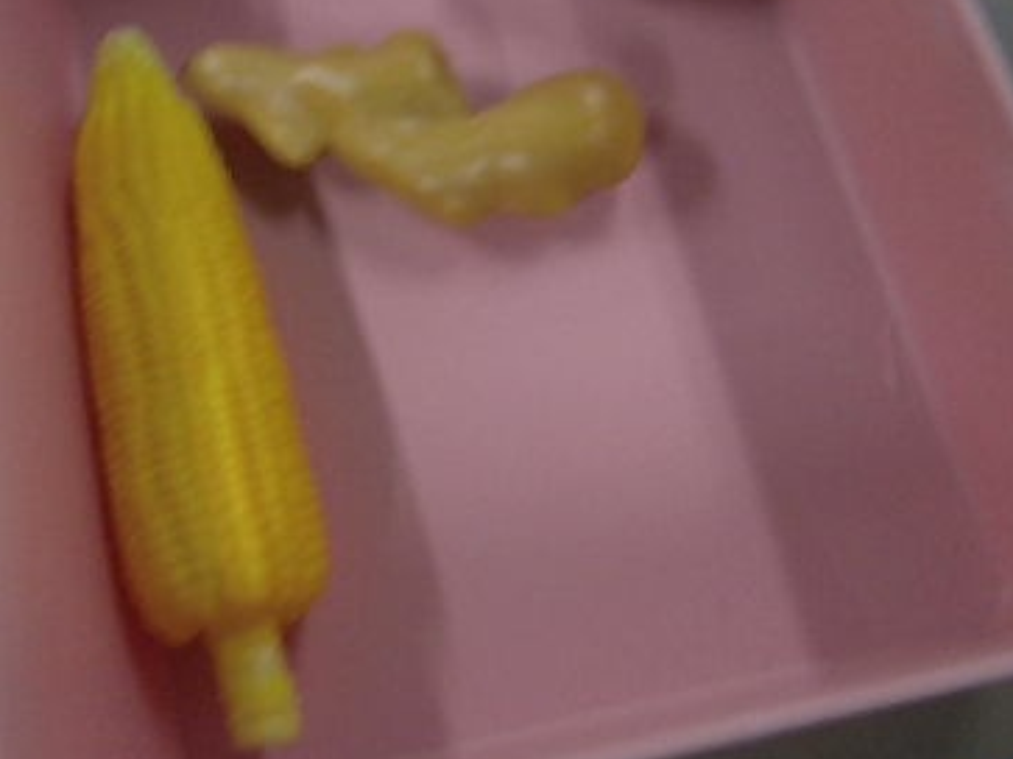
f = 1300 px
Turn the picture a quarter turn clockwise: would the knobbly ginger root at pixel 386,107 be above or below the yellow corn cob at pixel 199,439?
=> Below
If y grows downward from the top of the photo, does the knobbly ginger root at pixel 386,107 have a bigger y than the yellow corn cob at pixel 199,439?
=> No
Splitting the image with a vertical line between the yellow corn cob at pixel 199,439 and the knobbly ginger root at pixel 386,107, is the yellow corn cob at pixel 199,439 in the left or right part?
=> Left
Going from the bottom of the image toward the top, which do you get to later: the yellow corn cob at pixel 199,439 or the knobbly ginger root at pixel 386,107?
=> The knobbly ginger root
